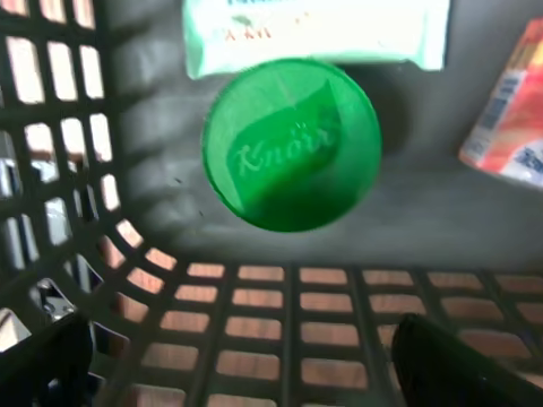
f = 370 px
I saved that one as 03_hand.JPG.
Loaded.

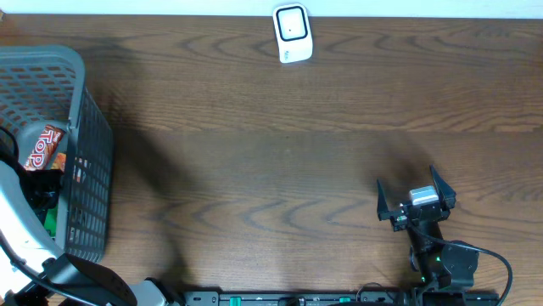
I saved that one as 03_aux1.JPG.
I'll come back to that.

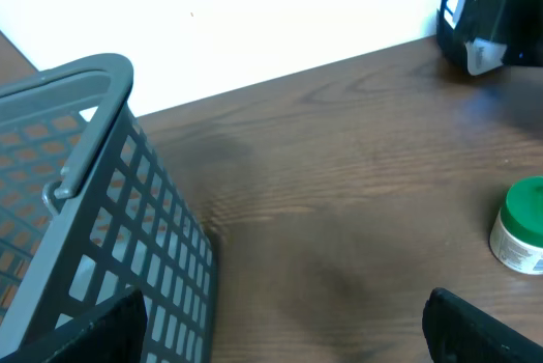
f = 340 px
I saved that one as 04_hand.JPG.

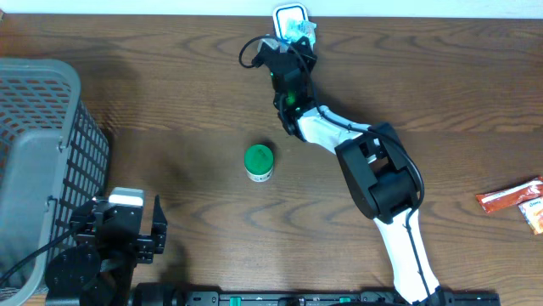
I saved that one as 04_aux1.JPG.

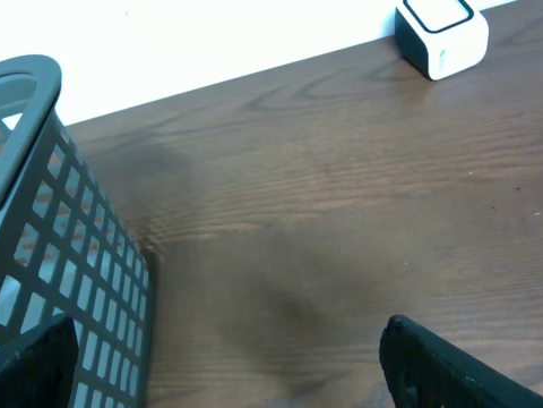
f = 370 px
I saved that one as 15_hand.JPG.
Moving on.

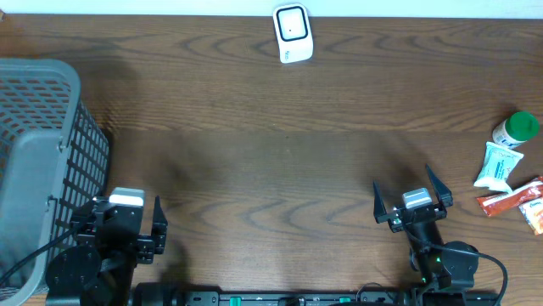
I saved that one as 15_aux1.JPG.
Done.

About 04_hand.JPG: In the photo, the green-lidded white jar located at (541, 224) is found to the right of the gripper.
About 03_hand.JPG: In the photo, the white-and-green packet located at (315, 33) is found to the right of the gripper.
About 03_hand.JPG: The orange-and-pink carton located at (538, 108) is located 17.8 centimetres from the end effector's fingertips.
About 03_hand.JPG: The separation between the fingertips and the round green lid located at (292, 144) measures 7.2 centimetres.
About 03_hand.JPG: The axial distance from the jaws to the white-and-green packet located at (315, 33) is 12.4 centimetres.
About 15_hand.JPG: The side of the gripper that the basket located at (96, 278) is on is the left.
